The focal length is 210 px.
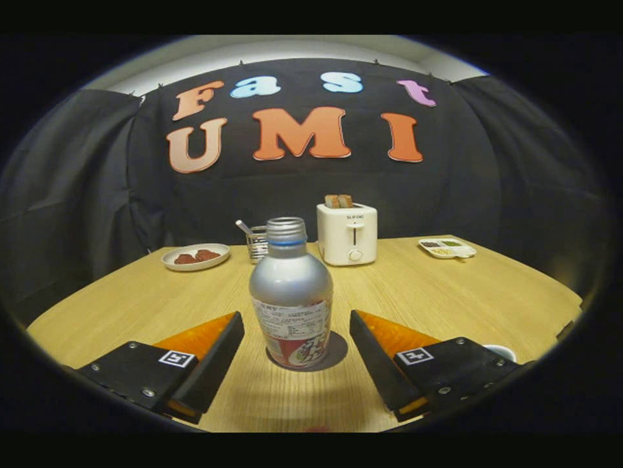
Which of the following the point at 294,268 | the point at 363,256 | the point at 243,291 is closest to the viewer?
the point at 294,268

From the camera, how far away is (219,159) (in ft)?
2.397

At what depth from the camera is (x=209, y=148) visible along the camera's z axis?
0.718m

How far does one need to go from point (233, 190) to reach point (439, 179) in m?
0.797

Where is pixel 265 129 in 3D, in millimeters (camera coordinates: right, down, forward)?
(-158, -450, 689)

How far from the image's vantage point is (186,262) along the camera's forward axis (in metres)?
0.498

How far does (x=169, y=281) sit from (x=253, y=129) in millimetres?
662

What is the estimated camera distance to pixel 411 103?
1.978 feet

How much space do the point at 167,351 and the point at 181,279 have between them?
442mm

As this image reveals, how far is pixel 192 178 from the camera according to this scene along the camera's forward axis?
0.757 m

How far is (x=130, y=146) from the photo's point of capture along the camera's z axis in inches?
25.92

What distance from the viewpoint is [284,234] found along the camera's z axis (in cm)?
14.8

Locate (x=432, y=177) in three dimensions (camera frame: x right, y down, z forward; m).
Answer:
(0.462, -0.247, 0.685)

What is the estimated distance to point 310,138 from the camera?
691 mm

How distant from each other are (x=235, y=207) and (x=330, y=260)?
18.88 inches

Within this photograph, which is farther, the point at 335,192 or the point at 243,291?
the point at 335,192

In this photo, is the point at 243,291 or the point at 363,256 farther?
the point at 363,256
